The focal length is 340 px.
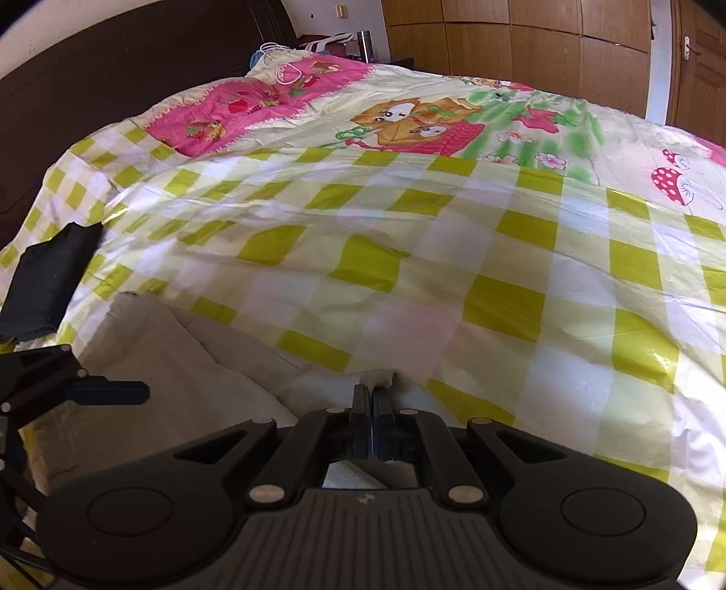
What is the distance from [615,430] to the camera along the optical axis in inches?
6.05

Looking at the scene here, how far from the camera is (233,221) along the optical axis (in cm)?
38.6

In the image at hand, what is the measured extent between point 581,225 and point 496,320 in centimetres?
16.8

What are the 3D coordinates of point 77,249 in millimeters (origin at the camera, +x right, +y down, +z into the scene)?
(-493, -111, 415)

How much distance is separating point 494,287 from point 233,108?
876 millimetres

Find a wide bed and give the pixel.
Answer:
(407, 254)

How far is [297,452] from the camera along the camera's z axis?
74 mm

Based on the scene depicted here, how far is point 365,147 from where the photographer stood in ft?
1.608

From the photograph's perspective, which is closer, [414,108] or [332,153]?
[332,153]

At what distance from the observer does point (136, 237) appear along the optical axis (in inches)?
16.85

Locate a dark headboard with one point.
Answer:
(112, 68)

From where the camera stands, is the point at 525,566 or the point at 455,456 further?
the point at 455,456

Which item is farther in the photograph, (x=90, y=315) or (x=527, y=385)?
(x=90, y=315)

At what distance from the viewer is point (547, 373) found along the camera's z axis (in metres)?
0.188

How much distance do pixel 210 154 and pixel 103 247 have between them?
29.3 cm

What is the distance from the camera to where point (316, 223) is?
33.2 centimetres

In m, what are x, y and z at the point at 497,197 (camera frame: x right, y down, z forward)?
(0.141, -0.125, 0.330)

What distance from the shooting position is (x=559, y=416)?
170 millimetres

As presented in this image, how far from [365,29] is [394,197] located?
6.749 ft
